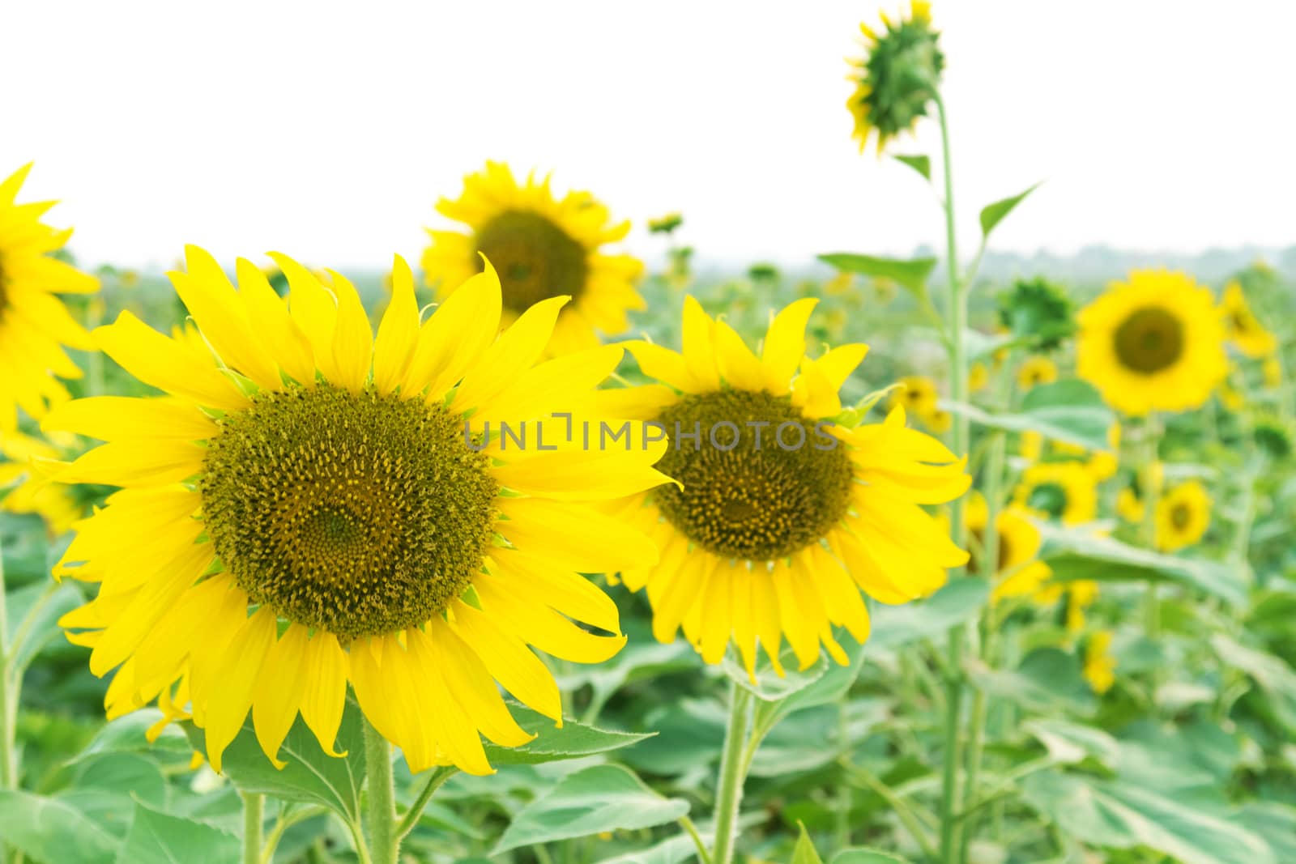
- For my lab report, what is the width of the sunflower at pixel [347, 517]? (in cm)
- Somewhere near 23.0 cm.
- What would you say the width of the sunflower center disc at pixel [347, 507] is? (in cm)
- Roughly 11.4 cm.
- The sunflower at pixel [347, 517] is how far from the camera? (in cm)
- 49.5 cm.
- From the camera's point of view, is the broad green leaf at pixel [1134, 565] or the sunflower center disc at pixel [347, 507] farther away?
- The broad green leaf is further away.
